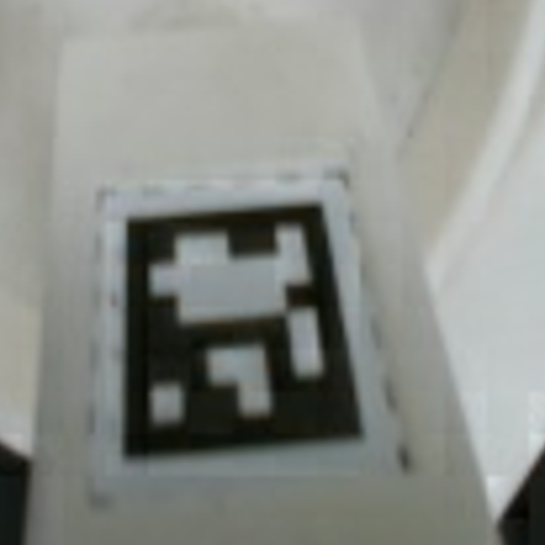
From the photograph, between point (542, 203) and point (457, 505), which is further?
point (542, 203)

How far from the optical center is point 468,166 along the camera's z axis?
11.3 cm

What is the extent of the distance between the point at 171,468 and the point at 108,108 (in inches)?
1.39

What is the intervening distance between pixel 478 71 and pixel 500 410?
0.086ft

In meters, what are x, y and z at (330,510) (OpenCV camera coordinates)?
(0.004, 0.010, 0.065)

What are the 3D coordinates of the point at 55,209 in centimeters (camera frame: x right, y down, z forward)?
(-2.2, -0.4, 8.5)

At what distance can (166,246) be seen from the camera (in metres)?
0.082

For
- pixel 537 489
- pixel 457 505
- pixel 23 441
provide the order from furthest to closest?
pixel 537 489 → pixel 23 441 → pixel 457 505

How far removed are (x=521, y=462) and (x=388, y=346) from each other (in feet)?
0.196

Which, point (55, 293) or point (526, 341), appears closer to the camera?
point (55, 293)

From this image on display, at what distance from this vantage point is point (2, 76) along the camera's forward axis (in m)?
0.121

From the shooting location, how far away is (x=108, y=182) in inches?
3.43

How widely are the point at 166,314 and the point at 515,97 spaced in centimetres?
5.4

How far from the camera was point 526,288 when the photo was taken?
11.6cm

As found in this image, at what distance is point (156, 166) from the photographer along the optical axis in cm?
8.9

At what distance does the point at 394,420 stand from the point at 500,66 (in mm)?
51

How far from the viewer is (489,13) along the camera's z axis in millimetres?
116

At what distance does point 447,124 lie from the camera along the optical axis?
0.393 ft

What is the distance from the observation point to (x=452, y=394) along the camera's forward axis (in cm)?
7.1

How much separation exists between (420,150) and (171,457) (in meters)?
0.067

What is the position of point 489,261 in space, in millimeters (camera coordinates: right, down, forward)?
(29, -1, 114)

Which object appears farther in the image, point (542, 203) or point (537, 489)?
point (537, 489)

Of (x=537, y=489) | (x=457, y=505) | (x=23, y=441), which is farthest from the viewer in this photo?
(x=537, y=489)
